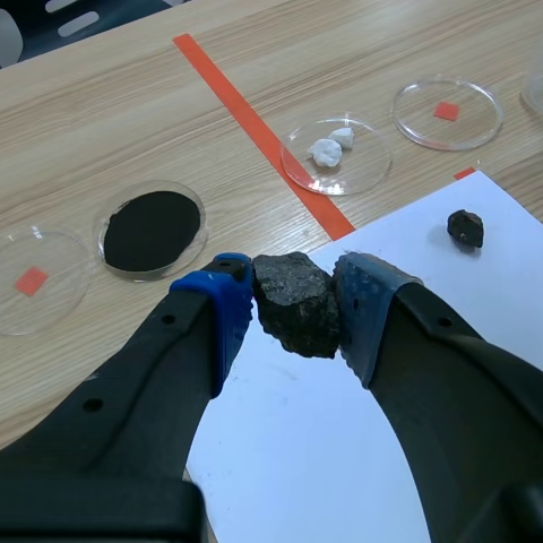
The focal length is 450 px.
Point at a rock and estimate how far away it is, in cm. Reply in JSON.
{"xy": [296, 306], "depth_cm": 13.6}
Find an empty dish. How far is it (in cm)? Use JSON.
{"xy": [1, 303], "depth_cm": 33.0}
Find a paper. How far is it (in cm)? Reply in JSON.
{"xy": [341, 442], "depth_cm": 25.6}
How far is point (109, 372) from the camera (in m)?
0.09
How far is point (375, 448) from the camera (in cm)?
25.3
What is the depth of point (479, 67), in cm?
43.4
